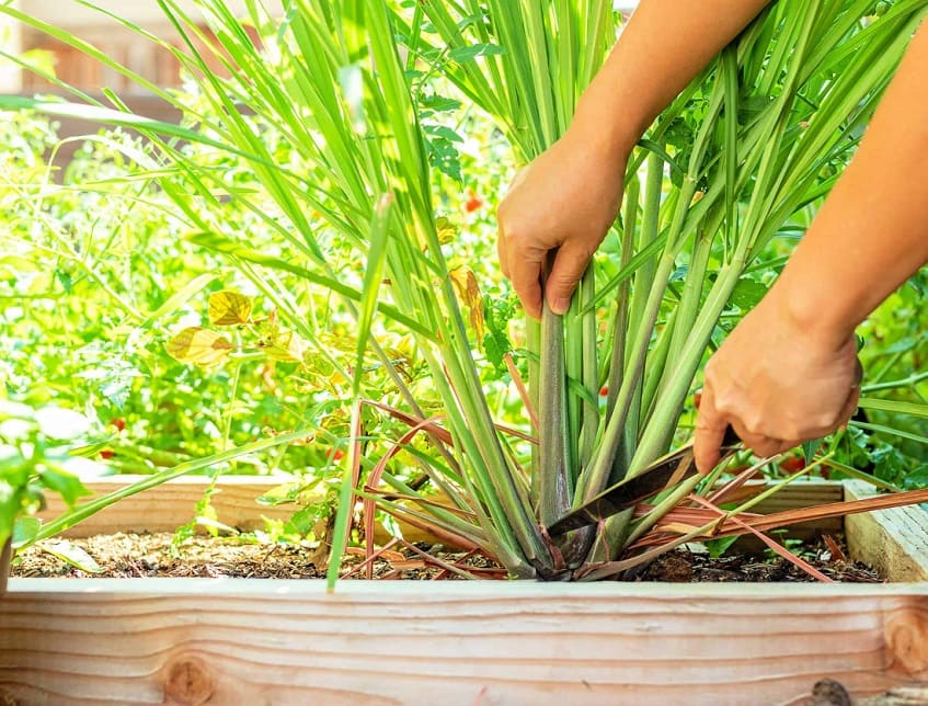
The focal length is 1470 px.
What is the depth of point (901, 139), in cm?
95.0
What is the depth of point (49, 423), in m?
0.981
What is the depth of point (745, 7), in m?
1.125
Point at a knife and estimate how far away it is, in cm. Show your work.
Pixel: (638, 488)
Endpoints: (548, 534), (736, 435)
Size in the image = sqrt((736 - 548)^2 + (534 - 435)^2) = 212 px
Real size ≈ 17.0 cm
Depth = focal length * real size / size in the image = 1470 * 17.0 / 212 = 117.9 cm
